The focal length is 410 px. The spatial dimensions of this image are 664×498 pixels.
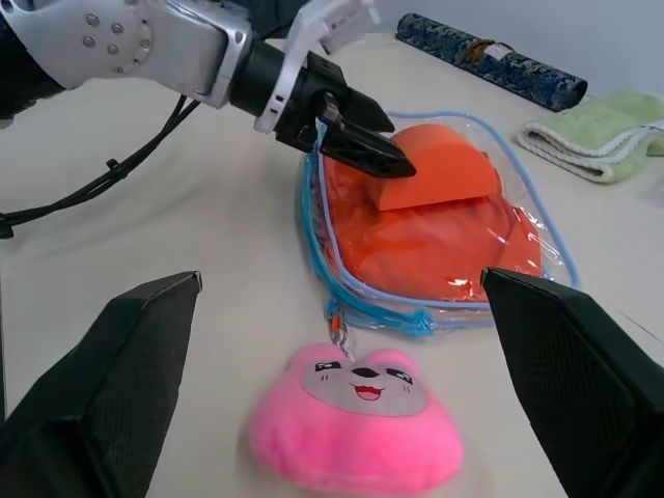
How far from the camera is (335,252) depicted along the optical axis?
0.296 metres

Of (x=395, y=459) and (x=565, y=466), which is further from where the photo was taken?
(x=395, y=459)

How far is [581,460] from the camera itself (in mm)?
65

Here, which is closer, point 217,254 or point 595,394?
point 595,394

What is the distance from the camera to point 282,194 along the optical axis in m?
0.388

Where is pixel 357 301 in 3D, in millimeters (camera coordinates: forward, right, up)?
(276, 20, -35)

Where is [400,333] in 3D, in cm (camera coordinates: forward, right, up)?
(27.7, 4.9, -5.7)

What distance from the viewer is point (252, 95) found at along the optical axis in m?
0.265

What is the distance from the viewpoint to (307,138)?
290 millimetres

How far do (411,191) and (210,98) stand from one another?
6.28 inches

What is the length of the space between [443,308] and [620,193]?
1.052 feet

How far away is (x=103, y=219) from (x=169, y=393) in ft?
1.006

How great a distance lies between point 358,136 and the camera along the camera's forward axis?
0.273 m

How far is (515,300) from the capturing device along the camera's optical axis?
0.086 m

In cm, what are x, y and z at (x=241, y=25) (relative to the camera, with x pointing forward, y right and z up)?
(24.9, -5.4, 13.8)

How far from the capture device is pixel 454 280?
0.290 m

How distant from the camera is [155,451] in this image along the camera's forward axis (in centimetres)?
7.3

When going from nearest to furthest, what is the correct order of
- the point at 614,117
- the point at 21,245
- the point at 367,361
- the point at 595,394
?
the point at 595,394 < the point at 367,361 < the point at 21,245 < the point at 614,117

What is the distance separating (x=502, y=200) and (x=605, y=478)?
318mm

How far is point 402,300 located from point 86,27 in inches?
9.43

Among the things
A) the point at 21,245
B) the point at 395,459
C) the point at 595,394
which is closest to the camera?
the point at 595,394

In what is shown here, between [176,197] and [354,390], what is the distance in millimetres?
260

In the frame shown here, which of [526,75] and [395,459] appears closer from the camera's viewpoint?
[395,459]
